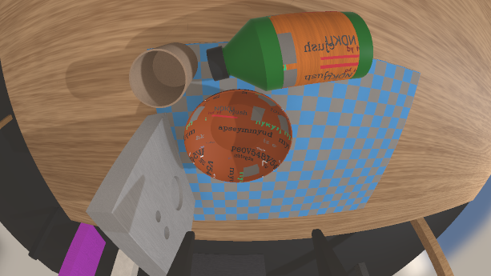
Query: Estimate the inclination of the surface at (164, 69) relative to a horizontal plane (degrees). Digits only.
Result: 0
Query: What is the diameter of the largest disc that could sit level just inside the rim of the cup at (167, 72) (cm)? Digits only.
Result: 4.7
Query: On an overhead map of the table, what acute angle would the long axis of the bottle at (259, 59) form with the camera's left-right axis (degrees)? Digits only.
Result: 11
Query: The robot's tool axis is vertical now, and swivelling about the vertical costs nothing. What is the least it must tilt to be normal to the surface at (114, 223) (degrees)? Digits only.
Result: 1
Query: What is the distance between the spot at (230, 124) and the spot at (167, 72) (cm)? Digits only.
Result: 9.2
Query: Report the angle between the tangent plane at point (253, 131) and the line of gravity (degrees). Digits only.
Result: 90
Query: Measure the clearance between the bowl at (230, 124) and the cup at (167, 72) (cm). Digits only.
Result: 2.0
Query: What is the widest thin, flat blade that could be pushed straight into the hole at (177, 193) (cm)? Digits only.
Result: 4.2
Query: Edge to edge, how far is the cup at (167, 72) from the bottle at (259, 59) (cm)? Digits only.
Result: 1.6
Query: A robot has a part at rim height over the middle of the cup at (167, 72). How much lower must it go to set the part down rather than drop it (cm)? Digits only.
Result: 5.4
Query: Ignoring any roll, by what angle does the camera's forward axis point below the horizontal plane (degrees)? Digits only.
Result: 58
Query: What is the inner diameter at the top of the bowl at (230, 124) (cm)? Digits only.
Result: 11.4
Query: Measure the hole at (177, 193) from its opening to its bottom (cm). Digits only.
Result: 0.5
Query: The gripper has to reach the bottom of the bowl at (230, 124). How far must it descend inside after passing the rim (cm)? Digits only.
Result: 3.0
